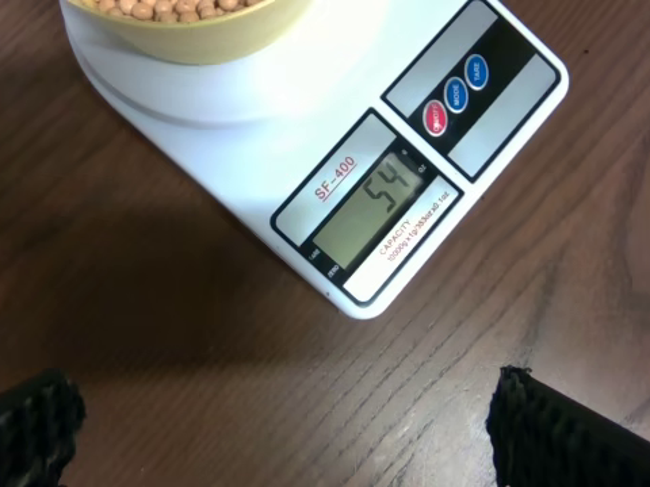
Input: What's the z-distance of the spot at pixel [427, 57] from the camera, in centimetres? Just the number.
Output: 19.7
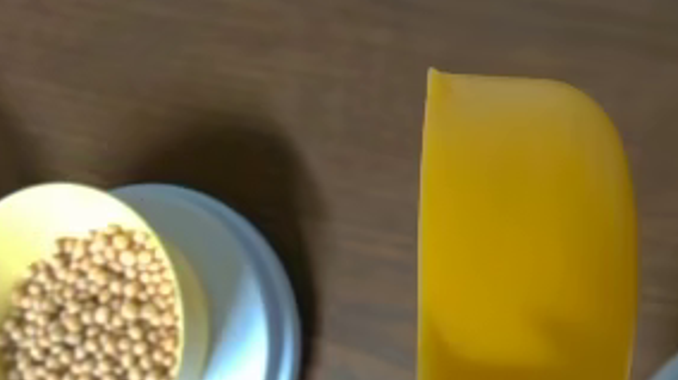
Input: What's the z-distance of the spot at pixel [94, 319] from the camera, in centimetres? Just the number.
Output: 34.5
